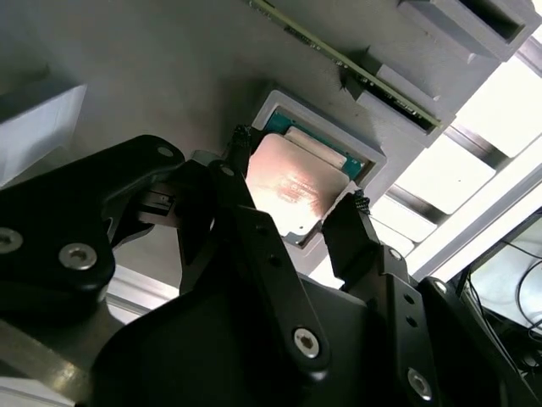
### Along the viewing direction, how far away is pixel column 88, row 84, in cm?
14.0 centimeters.

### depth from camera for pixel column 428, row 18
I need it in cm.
12.0 centimeters.

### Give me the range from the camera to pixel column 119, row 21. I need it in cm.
12.7 centimeters.

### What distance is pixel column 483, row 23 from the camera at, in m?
0.105 meters.

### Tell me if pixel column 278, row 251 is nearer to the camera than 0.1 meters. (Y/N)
Y.

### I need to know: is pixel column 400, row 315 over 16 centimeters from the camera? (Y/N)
N.

